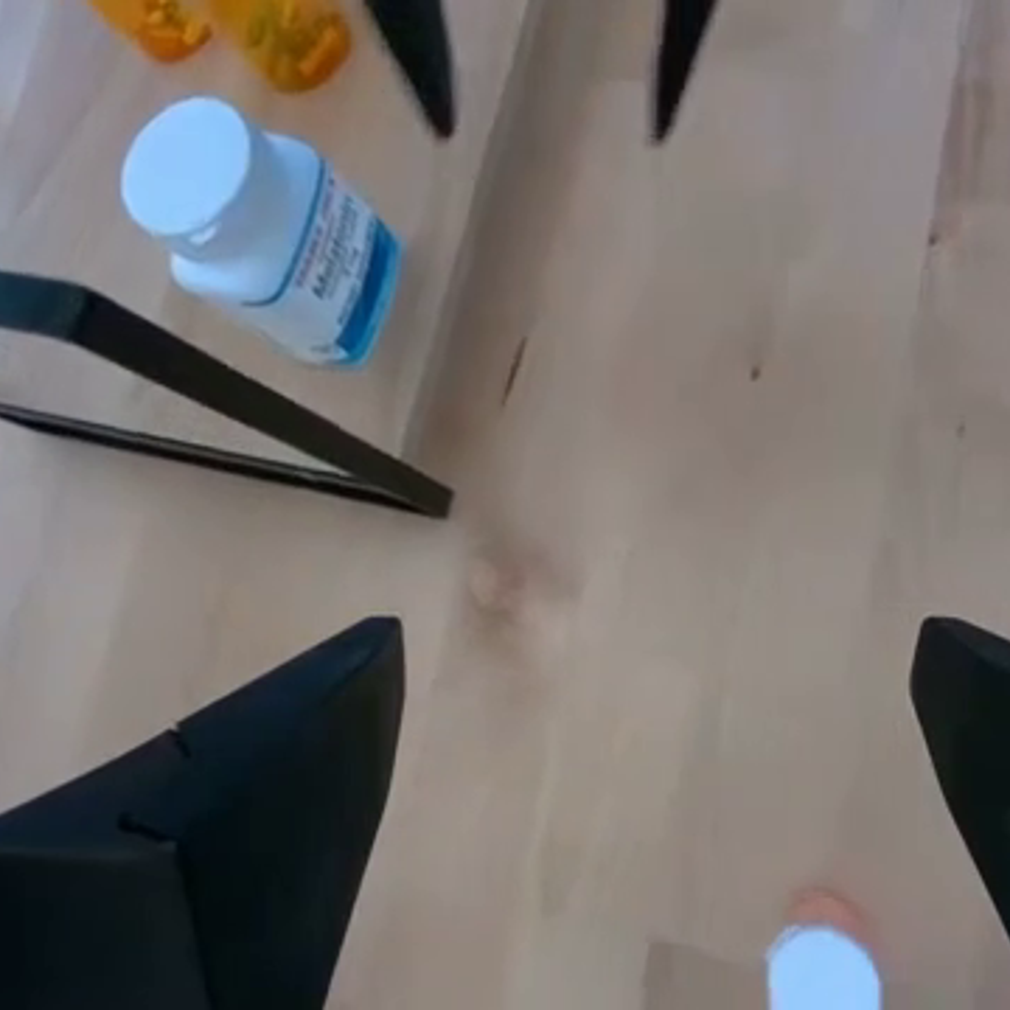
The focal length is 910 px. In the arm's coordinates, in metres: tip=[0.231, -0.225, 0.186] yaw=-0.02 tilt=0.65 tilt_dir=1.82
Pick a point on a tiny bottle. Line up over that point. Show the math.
Tiny bottle: at (293, 51)
Where the gripper would land: (727, 732)
Gap right in the picture ≈ -0.140 m
Gap up in the picture ≈ 0.236 m
Picture right, in the arm's axes = (cos(yaw), sin(yaw)) = (cos(-0.02), sin(-0.02)) = (1.000, -0.020)
Picture up, in the arm's axes = (-sin(yaw), cos(yaw)) = (0.020, 1.000)
Move = gap right × picture right + gap up × picture up = -0.140 × (1.000, -0.020) + 0.236 × (0.020, 1.000) = (-0.135, 0.239) m
Target = tip + move = (0.231, -0.225) + (-0.135, 0.239) = (0.096, 0.014) m
Length of the move = √((-0.135)² + 0.239²) = 0.274 m
Lined up before moving (within 0.02 m)? 0.274 ≥ 0.02, so no
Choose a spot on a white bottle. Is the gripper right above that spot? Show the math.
White bottle: at (287, 251)
Where the gripper would land: (727, 732)
Gap right in the picture ≈ -0.111 m
Gap up in the picture ≈ 0.128 m
Picture right, in the arm's axes = (cos(yaw), sin(yaw)) = (cos(-0.02), sin(-0.02)) = (1.000, -0.020)
Picture up, in the arm's axes = (-sin(yaw), cos(yaw)) = (0.020, 1.000)
Move = gap right × picture right + gap up × picture up = -0.111 × (1.000, -0.020) + 0.128 × (0.020, 1.000) = (-0.108, 0.130) m
Target = tip + move = (0.231, -0.225) + (-0.108, 0.130) = (0.123, -0.095) m
Length of the move = √((-0.108)² + 0.130²) = 0.169 m
Lined up (within 0.02 m)? 0.169 ≥ 0.02, so no
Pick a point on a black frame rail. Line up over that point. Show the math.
Black frame rail: at (37, 307)
Where the gripper would land: (727, 732)
Gap right in the picture ≈ -0.115 m
Gap up in the picture ≈ 0.072 m
Picture right, in the arm's axes = (cos(yaw), sin(yaw)) = (cos(-0.02), sin(-0.02)) = (1.000, -0.020)
Picture up, in the arm's axes = (-sin(yaw), cos(yaw)) = (0.020, 1.000)
Move = gap right × picture right + gap up × picture up = -0.115 × (1.000, -0.020) + 0.072 × (0.020, 1.000) = (-0.114, 0.074) m
Target = tip + move = (0.231, -0.225) + (-0.114, 0.074) = (0.117, -0.151) m
Length of the move = √((-0.114)² + 0.074²) = 0.136 m
Lined up before moving (within 0.02 m)? 0.136 ≥ 0.02, so no
